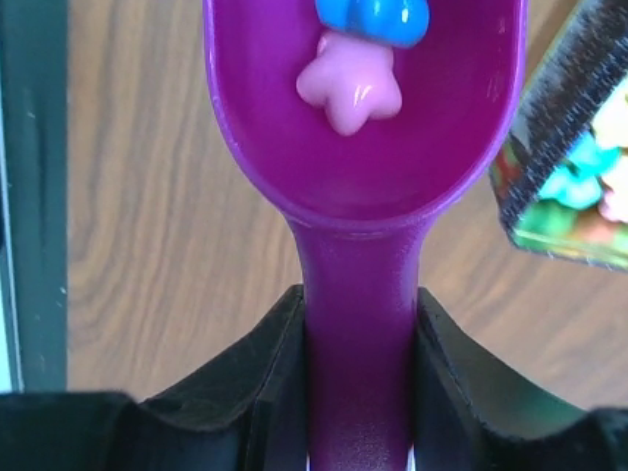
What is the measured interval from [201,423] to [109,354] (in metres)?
0.40

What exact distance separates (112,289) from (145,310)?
0.03m

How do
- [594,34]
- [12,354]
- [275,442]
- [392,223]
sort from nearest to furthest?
[275,442] → [392,223] → [594,34] → [12,354]

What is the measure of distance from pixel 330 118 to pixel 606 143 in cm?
20.1

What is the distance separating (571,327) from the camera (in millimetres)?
412

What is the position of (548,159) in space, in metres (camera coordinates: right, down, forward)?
(0.098, -0.032, 0.232)

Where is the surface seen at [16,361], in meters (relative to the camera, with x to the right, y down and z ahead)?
(-0.223, 0.095, 0.456)

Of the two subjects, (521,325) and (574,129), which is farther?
(521,325)

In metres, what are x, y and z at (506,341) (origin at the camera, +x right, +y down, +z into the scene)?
(0.145, 0.080, 0.424)

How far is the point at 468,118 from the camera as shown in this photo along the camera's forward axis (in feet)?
0.34

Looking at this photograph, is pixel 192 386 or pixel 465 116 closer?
pixel 192 386

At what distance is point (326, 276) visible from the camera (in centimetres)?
10.7

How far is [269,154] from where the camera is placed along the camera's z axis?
10.8 centimetres

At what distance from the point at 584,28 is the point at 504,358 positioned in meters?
0.29

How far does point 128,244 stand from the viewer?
0.35 meters

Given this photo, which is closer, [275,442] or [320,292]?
[275,442]

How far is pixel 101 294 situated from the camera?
0.38 meters

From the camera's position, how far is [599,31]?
0.21 m

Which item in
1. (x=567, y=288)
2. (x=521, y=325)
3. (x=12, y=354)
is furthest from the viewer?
(x=12, y=354)

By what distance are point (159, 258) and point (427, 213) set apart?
0.921 feet

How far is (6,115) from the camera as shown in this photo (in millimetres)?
293

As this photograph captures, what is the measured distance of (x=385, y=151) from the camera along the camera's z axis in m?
0.11
